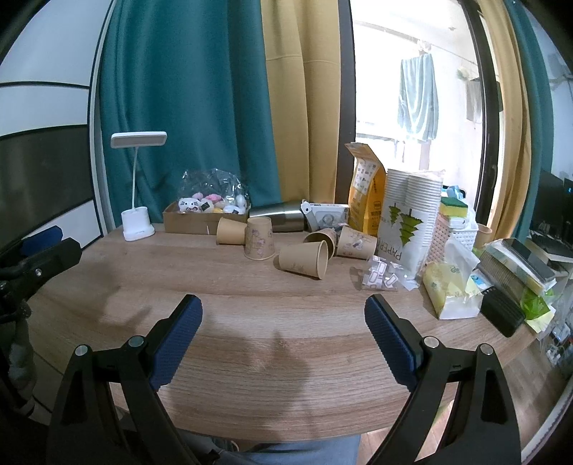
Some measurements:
Which direction, left or right, must x grow across the image so that the white desk lamp at (138, 226) gets a larger x than the cup at (259, 241)?
A) left
B) right

A

With image x growing to the right, if the target is the cup at (259, 241) and the gripper is at the white desk lamp at (138, 226), is the error (target x minus gripper x) positive or negative?
A) positive
B) negative

A

